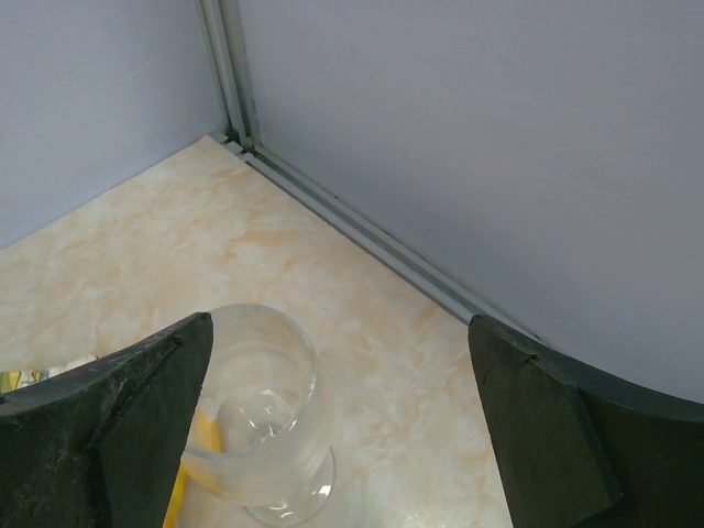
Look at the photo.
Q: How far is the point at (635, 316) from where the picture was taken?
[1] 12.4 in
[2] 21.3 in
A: 1
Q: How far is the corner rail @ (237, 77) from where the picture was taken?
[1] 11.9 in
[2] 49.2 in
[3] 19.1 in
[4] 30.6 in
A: 3
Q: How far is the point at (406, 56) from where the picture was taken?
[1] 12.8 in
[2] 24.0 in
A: 1
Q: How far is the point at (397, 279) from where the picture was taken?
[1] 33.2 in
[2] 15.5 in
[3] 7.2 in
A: 2
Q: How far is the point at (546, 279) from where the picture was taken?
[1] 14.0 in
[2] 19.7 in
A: 1
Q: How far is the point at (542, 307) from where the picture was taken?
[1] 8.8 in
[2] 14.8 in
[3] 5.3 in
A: 2
